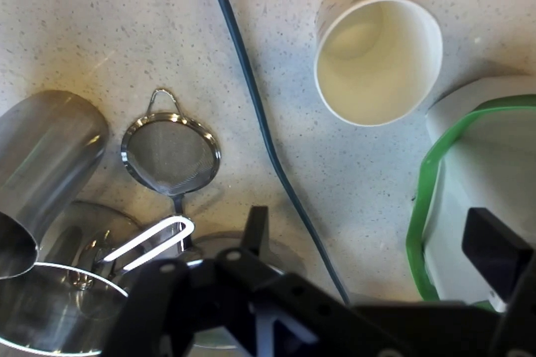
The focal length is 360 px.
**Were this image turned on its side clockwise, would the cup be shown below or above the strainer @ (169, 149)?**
Below

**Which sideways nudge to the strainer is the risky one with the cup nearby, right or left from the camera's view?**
Right

